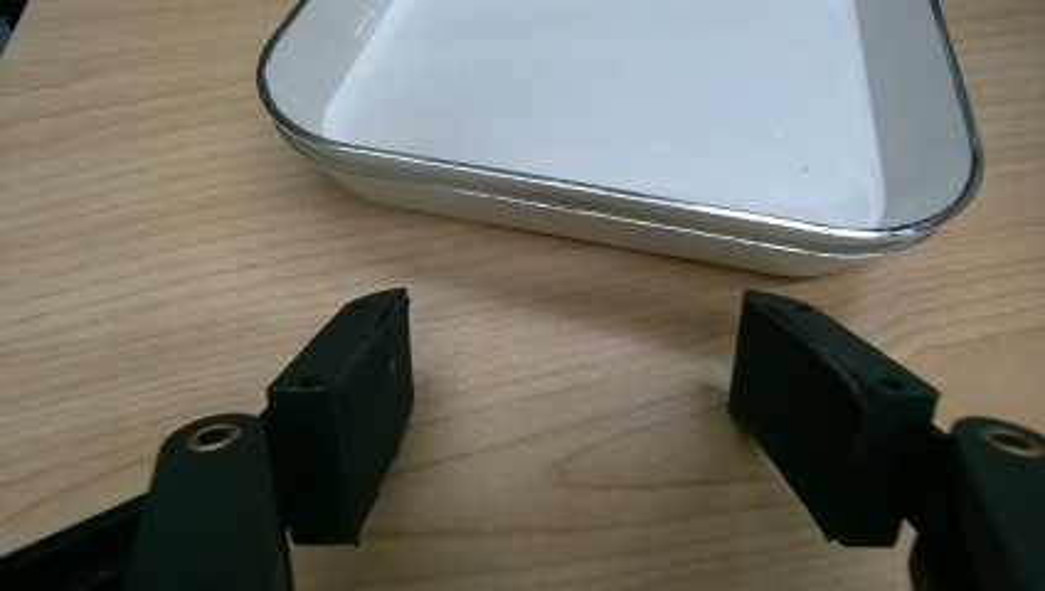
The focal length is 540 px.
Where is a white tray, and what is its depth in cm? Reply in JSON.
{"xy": [642, 112], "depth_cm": 14.8}
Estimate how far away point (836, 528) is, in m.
0.071
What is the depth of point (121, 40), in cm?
16.9
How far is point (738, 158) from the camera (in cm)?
14.0
